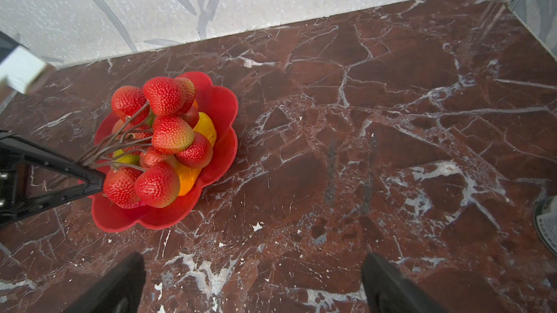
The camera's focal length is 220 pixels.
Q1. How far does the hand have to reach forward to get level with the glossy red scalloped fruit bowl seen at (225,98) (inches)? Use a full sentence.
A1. To be level with the glossy red scalloped fruit bowl seen at (225,98), the gripper must still advance 10.8 in.

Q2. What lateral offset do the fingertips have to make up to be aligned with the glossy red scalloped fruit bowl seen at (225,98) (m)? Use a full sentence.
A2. The arm's lateral step to align the jaws with the glossy red scalloped fruit bowl seen at (225,98) is 0.036 m to the left.

